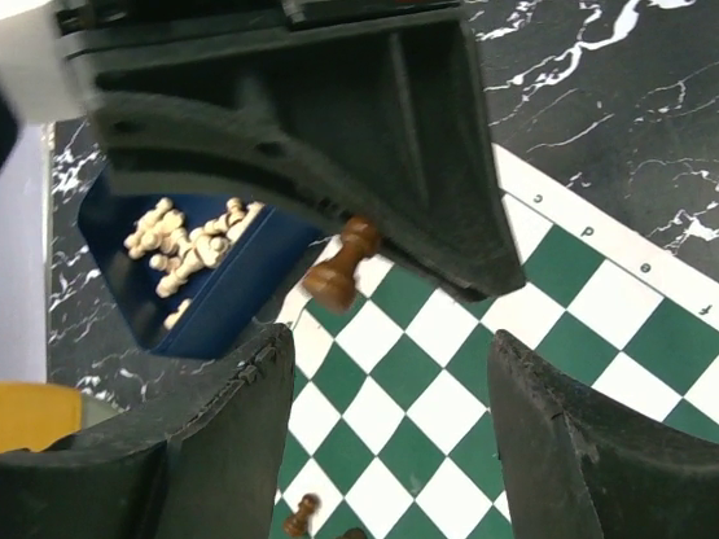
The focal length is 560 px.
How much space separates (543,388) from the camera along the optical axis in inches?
3.80

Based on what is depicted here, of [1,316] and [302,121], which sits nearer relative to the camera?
[302,121]

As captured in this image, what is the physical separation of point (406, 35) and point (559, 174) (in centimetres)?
21.2

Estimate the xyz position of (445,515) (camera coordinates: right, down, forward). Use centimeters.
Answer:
(5.1, 14.4, 32.5)

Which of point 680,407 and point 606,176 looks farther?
point 606,176

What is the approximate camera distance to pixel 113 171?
155 mm

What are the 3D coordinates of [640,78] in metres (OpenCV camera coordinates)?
(0.164, -0.111, 0.314)

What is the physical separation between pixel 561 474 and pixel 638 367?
236 millimetres

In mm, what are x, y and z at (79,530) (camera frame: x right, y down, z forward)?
(-26, 25, 55)

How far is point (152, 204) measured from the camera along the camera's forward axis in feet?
1.764

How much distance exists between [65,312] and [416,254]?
21.15 inches

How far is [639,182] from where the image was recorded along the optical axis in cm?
30.3

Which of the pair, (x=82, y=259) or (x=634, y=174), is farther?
(x=82, y=259)

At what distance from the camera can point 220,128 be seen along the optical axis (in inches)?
5.17

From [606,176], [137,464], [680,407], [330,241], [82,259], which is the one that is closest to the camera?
[137,464]

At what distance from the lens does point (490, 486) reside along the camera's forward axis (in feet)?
1.028

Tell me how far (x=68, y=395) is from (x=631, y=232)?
1.197 feet

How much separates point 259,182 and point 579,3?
286 millimetres

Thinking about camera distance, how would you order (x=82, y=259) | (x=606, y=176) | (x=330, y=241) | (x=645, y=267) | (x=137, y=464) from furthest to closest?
(x=82, y=259) → (x=330, y=241) → (x=606, y=176) → (x=645, y=267) → (x=137, y=464)

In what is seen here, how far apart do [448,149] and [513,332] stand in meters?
0.193

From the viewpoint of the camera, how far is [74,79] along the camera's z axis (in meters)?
0.122

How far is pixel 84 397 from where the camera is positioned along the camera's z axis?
0.387 m

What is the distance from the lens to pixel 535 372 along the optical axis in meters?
0.105
